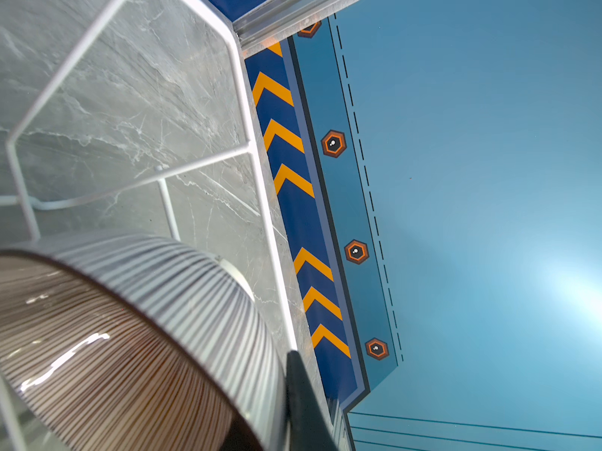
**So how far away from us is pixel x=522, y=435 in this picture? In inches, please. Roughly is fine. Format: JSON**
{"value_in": 20}

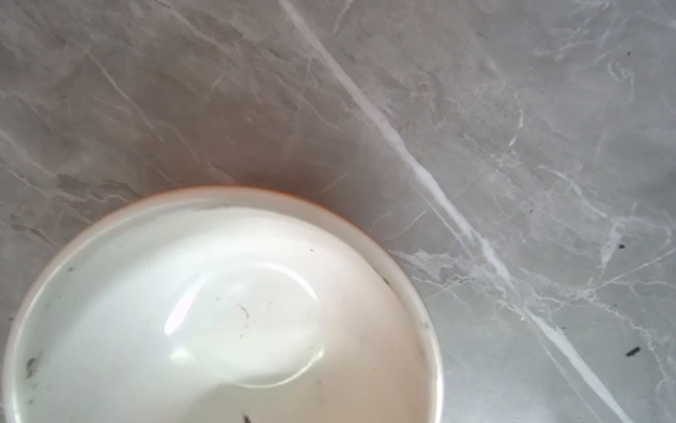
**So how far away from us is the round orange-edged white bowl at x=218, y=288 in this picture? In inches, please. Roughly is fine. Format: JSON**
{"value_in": 6}

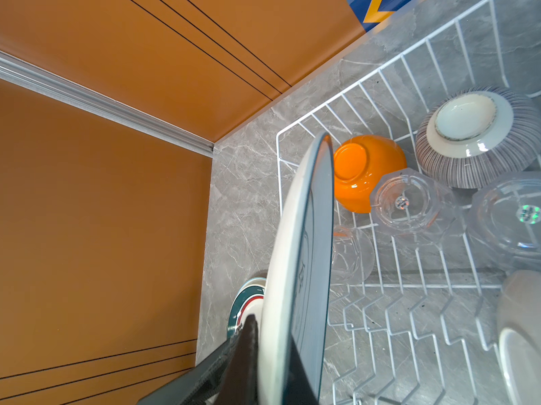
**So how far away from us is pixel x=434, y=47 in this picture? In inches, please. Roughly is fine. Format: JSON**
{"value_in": 14}

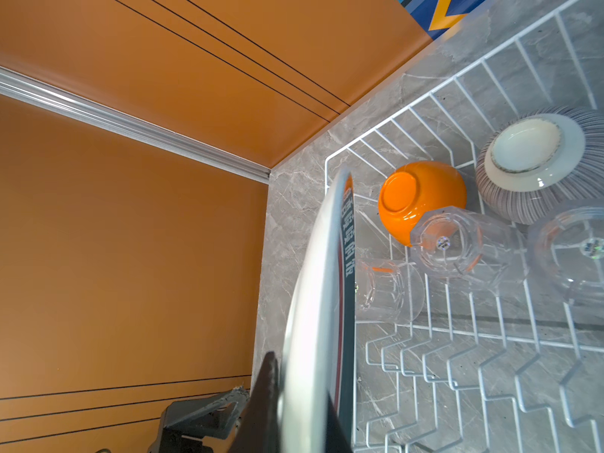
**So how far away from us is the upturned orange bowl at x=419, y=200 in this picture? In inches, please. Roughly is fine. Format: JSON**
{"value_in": 13}

